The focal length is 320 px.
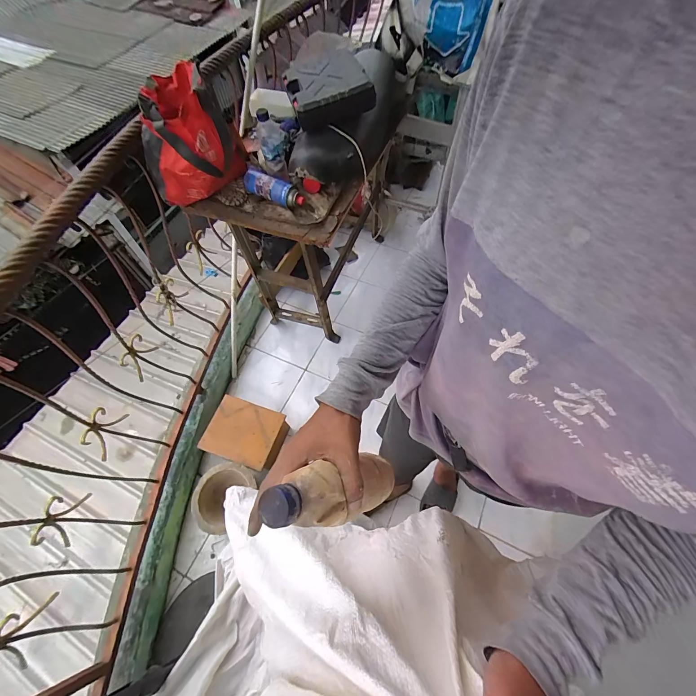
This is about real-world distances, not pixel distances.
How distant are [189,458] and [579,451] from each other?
1352mm

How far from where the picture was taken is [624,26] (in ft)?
0.468

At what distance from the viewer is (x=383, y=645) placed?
32.9 centimetres

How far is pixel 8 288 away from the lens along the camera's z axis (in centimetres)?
62.4

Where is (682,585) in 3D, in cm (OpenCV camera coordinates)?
(29.5, 21.0, 28.5)

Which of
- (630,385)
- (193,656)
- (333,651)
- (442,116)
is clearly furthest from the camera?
(442,116)

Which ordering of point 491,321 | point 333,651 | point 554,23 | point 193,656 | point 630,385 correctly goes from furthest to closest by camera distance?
point 193,656
point 333,651
point 491,321
point 630,385
point 554,23

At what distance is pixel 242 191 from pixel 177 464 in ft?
3.366

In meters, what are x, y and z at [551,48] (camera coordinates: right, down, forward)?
(0.102, -0.149, 0.161)

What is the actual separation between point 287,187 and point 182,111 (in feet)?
0.964

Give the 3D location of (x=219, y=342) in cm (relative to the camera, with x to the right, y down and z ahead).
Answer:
(-58.1, -2.5, 145.8)

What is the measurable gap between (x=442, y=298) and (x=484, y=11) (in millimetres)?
1348

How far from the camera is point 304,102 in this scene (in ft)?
3.151

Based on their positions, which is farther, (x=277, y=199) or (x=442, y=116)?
(x=442, y=116)

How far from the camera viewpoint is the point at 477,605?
487mm

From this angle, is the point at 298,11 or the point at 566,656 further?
the point at 298,11

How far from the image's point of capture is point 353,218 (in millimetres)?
1900

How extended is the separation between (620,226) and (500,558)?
0.666 meters

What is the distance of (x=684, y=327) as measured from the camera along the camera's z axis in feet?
0.523

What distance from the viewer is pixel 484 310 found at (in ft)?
0.801

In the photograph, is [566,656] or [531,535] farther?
[531,535]

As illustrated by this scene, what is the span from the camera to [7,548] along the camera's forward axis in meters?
1.009

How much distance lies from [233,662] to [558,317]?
44.63 inches
